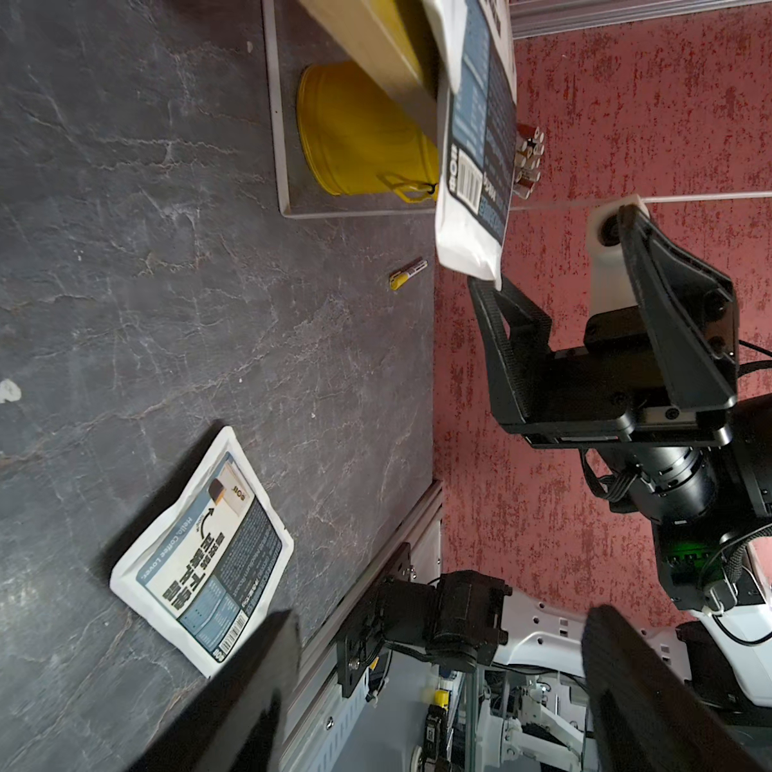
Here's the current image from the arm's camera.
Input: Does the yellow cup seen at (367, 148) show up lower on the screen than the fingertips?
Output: No.
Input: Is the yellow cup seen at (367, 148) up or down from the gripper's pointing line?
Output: Up.
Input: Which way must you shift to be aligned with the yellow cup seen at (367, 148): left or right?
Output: Left.
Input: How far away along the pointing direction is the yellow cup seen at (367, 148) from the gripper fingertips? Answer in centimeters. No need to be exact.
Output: ~31 cm.
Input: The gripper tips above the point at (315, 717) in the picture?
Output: Yes.
